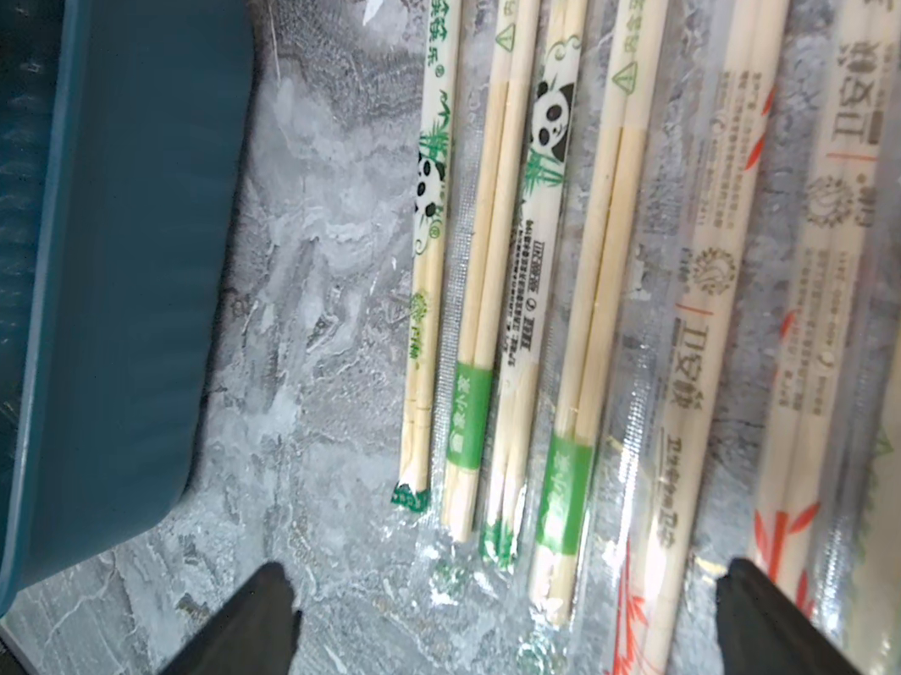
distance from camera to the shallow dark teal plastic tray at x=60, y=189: 16 centimeters.
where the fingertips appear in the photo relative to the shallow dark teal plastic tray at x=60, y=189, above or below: Below.
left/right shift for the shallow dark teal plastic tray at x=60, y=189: 13 centimeters left.
